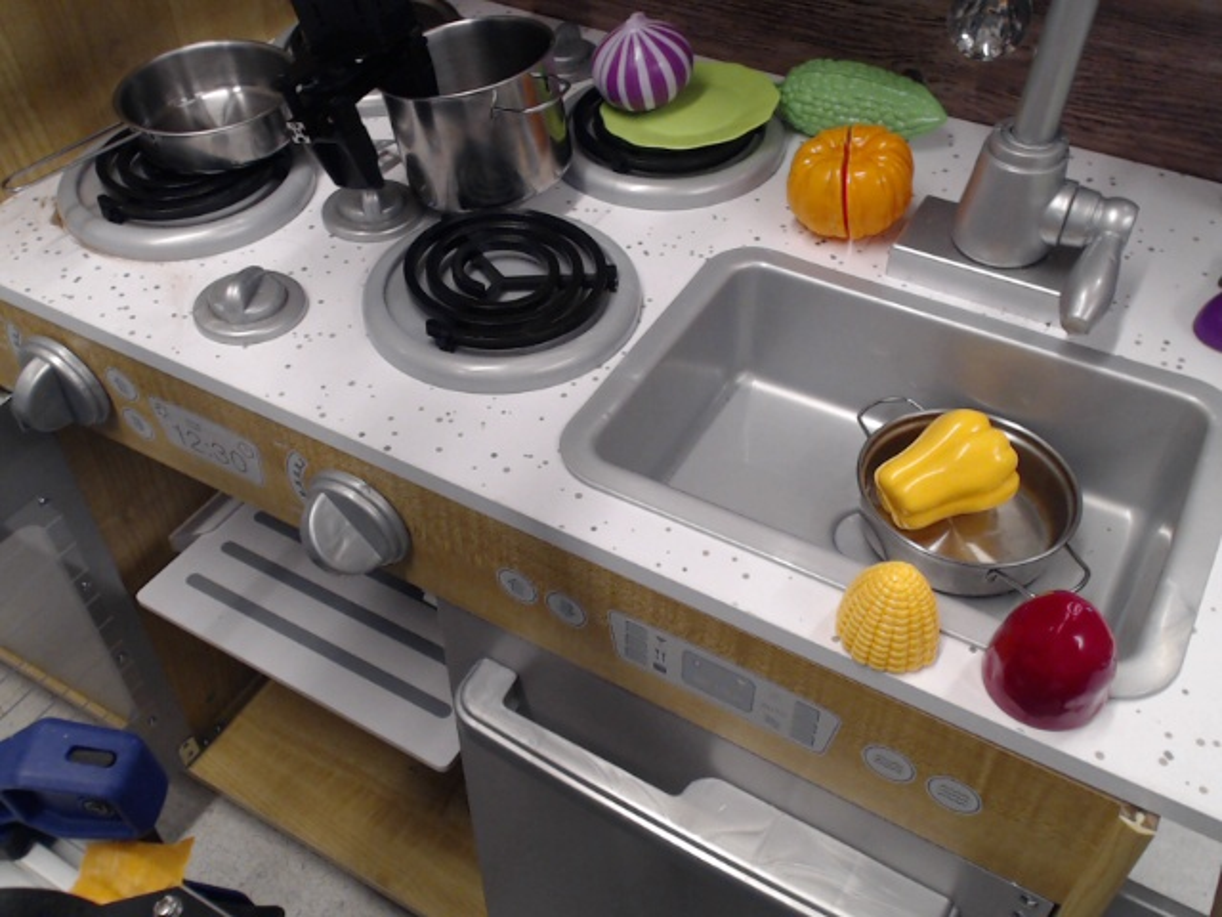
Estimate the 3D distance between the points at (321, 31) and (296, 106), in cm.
3.8
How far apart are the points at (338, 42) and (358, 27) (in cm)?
1.6
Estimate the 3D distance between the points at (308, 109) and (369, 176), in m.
0.04
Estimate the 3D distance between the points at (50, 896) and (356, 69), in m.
0.41
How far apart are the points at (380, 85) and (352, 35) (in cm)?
6.7
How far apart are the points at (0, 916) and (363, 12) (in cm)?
39.5
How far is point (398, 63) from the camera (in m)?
0.58
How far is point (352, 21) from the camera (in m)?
0.52
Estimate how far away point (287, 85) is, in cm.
51.4
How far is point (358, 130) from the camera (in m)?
0.54
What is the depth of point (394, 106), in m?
0.60
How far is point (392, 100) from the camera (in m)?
0.60
